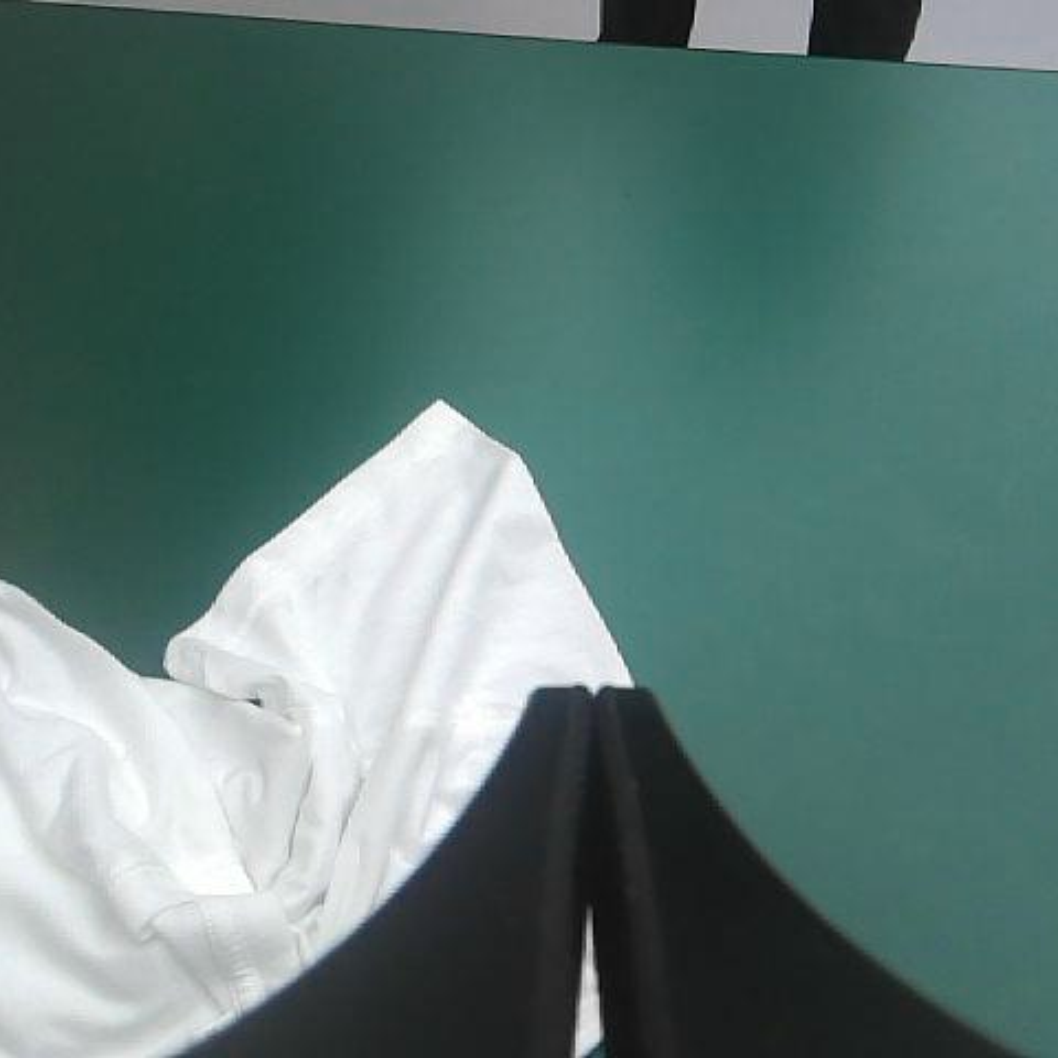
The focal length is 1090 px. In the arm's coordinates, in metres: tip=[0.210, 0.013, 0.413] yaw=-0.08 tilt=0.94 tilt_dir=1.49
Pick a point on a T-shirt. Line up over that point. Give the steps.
T-shirt: pixel (210, 752)
Spot straight below the gripper: below the picture
Gap right in the picture ≈ -0.154 m
Gap up in the picture ≈ 0.112 m
Picture right, in the arm's axes = (cos(yaw), sin(yaw)) = (cos(-0.08), sin(-0.08)) = (0.997, -0.080)
Picture up, in the arm's axes = (-sin(yaw), cos(yaw)) = (0.080, 0.997)
Move = gap right · picture right + gap up · picture up = -0.154 · (0.997, -0.080) + 0.112 · (0.080, 0.997) = (-0.145, 0.124) m
Goal = tip + move = (0.210, 0.013) + (-0.145, 0.124) = (0.065, 0.137) m
Distance to move = √((-0.145)² + 0.124²) = 0.191 m
Lined up to begin with (within 0.02 m)? 0.191 ≥ 0.02, so no
